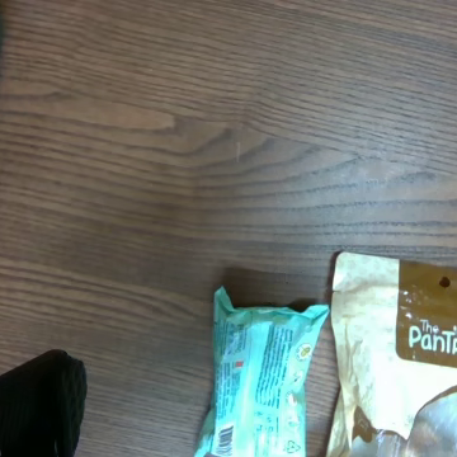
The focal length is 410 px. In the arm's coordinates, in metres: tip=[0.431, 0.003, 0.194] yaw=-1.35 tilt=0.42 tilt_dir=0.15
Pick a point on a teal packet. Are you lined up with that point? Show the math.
Teal packet: at (264, 337)
Spot straight below the gripper: (264, 266)
Offset right in the image ~ 0.000 m
Offset up in the image ~ -0.042 m
Image right, in the arm's axes = (cos(yaw), sin(yaw)) = (cos(-1.35), sin(-1.35)) = (0.219, -0.976)
Image up, in the arm's axes = (-sin(yaw), cos(yaw)) = (0.976, 0.219)
Move = offset right * image right + offset up * image up = 0.000 * (0.219, -0.976) + (-0.042) * (0.976, 0.219) = (-0.041, -0.009) m
New position = tip + move = (0.431, 0.003) + (-0.041, -0.009) = (0.390, -0.006) m
Distance to move = sqrt((-0.041)**2 + (-0.009)**2) = 0.042 m
Lined up (within 0.02 m)? 0.042 >= 0.02, so no
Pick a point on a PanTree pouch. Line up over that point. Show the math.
PanTree pouch: at (424, 317)
Spot straight below the gripper: (264, 266)
Offset right in the image ~ 0.107 m
Offset up in the image ~ -0.031 m
Image right, in the arm's axes = (cos(yaw), sin(yaw)) = (cos(-1.35), sin(-1.35)) = (0.219, -0.976)
Image up, in the arm's axes = (-sin(yaw), cos(yaw)) = (0.976, 0.219)
Move = offset right * image right + offset up * image up = 0.107 * (0.219, -0.976) + (-0.031) * (0.976, 0.219) = (-0.007, -0.111) m
New position = tip + move = (0.431, 0.003) + (-0.007, -0.111) = (0.424, -0.108) m
Distance to move = sqrt((-0.007)**2 + (-0.111)**2) = 0.111 m
Lined up before the move (within 0.02 m)? 0.111 >= 0.02, so no
